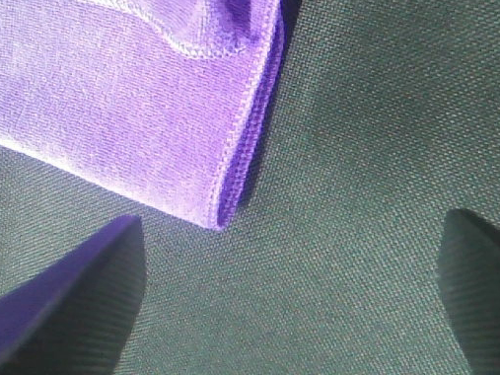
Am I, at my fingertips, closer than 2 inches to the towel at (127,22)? no
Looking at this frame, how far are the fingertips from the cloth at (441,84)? approx. 3.5 inches
